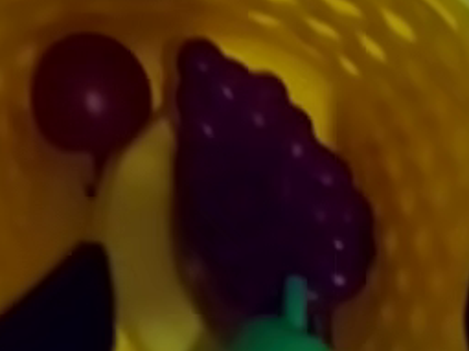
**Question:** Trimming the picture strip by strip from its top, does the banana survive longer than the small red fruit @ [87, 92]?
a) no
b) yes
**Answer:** b

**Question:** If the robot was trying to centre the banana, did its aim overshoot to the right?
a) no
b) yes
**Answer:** b

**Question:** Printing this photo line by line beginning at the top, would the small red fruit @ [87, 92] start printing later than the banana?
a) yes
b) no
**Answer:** b

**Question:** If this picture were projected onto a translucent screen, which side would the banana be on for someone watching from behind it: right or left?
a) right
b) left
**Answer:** a

